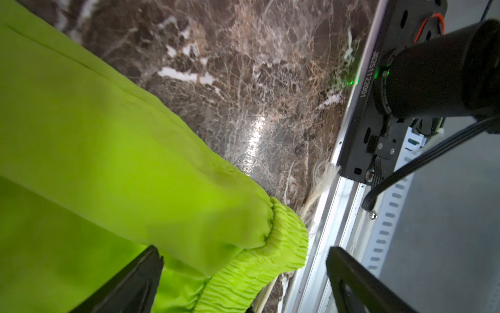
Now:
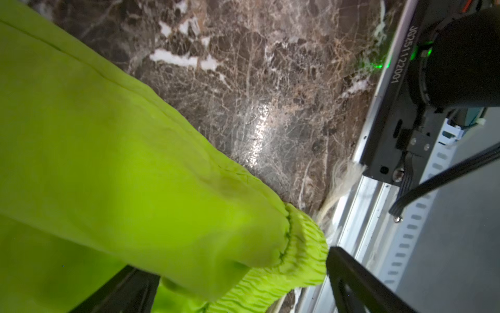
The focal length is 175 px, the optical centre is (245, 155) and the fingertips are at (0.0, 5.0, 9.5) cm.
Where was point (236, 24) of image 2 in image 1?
[229, 48]
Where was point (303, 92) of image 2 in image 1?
[286, 104]
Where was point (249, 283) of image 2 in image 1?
[239, 269]
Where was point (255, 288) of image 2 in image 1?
[245, 274]
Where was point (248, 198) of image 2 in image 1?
[238, 189]
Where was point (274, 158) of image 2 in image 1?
[261, 159]
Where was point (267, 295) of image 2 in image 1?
[256, 281]
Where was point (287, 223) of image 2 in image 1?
[271, 212]
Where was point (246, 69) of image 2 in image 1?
[237, 84]
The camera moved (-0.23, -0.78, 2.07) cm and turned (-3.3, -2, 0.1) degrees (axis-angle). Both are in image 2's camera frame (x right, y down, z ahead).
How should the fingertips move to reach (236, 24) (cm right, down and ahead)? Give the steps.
Match in image 1: (229, 48)
Lens distortion: small
With the camera's turn undone = (229, 48) rotated by (3.3, 2, -0.1) degrees = (234, 34)
Parallax in y = 34 - 24 = 10 px
Pixels from centre = 34 - 155 = -121 px
Depth = (focal length * move down - pixels from centre * move ahead) / parallax = (175 * (-0.78) - (-121) * 2.07) / 10 = (-136.5 - (-250.47)) / 10 = 113.97 / 10 = 11.4 cm
Right of the camera: about -0.6 cm
Down from the camera: about -8.0 cm
Offset = (right, down, depth) - fingertips = (-0.6, -8.0, 11.4) - (0.0, 5.0, 9.5) = (-0.6, -13.0, 1.9) cm
Between the fingers? no
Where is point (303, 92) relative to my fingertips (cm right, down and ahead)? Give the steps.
Match in image 1: (286, 104)
Lens distortion: small
With the camera's turn undone = (286, 104) rotated by (3.3, 2, -0.1) degrees = (293, 92)
Parallax in x = 293 - 303 = -10 px
Pixels from centre = 293 - 245 = 48 px
Depth = (focal length * move right - pixels from centre * move ahead) / parallax = (175 * (-0.23) - 48 * 2.07) / (-10) = (-40.25 - 99.36) / (-10) = -139.61 / (-10) = 14.0 cm
Right of the camera: about 4.6 cm
Down from the camera: about -4.7 cm
Offset = (right, down, depth) - fingertips = (4.6, -4.7, 14.0) - (0.0, 5.0, 9.5) = (4.6, -9.7, 4.5) cm
Between the fingers? no
